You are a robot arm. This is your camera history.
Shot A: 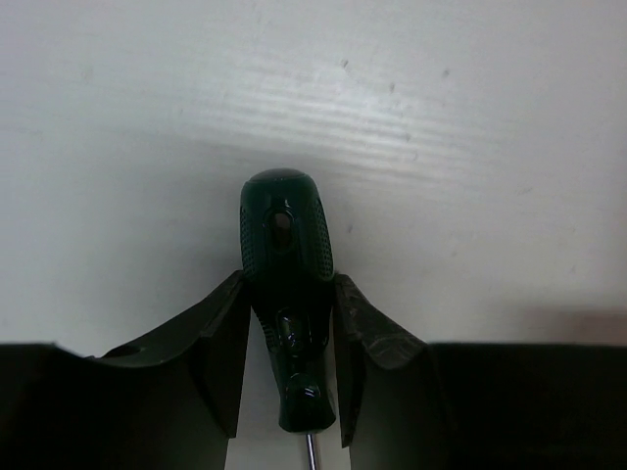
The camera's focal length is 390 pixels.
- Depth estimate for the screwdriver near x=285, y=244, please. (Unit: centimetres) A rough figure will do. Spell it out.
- Twelve centimetres.
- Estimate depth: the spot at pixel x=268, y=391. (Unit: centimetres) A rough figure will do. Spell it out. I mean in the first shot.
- Sixteen centimetres.
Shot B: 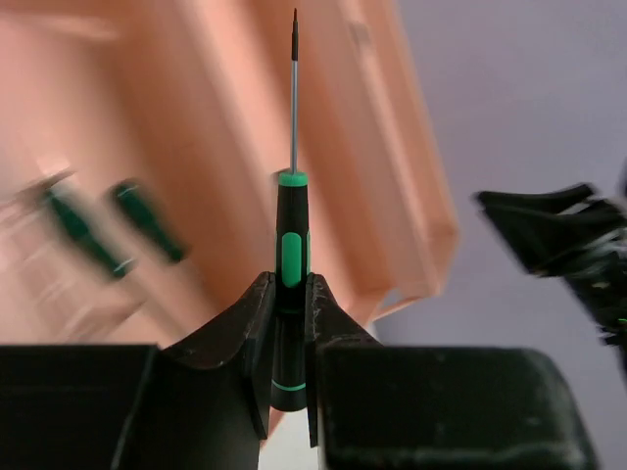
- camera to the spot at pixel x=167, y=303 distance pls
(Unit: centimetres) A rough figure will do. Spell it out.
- Thirty-nine centimetres.
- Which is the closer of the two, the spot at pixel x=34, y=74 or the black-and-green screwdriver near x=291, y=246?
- The black-and-green screwdriver near x=291, y=246.
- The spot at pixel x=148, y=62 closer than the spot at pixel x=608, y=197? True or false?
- True.
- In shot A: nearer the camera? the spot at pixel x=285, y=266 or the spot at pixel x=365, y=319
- The spot at pixel x=365, y=319.
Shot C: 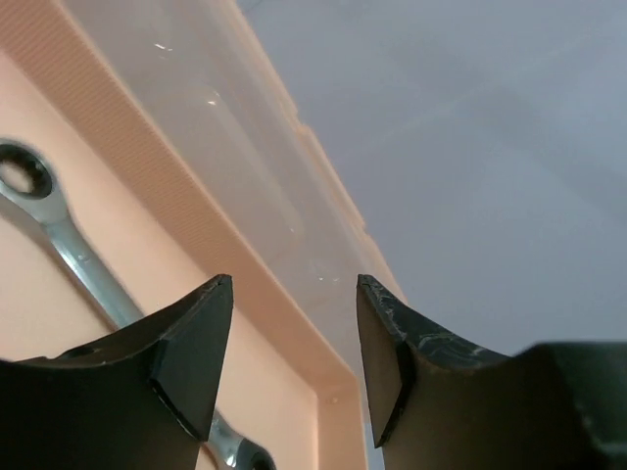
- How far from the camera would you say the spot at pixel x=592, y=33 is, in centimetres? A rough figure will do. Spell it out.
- Forty-eight centimetres.
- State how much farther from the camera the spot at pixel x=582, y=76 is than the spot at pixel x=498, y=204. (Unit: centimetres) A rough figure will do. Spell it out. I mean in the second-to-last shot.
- Sixteen centimetres.
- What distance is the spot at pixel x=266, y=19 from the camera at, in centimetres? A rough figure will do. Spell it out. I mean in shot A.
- Thirteen centimetres.
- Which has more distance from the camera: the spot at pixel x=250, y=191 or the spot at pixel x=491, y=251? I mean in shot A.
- The spot at pixel x=491, y=251.
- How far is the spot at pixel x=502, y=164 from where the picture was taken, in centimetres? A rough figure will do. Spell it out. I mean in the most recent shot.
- Fifty-five centimetres.
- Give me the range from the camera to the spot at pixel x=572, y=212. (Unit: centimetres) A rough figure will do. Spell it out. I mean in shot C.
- Fifty-five centimetres.
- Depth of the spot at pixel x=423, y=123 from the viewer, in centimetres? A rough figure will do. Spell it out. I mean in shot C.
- Fifty-five centimetres.
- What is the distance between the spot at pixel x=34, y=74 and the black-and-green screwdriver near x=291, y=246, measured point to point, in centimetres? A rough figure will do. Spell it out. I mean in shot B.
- Thirty-three centimetres.
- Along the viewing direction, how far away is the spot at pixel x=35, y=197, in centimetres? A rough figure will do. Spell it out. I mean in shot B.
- Thirty-one centimetres.
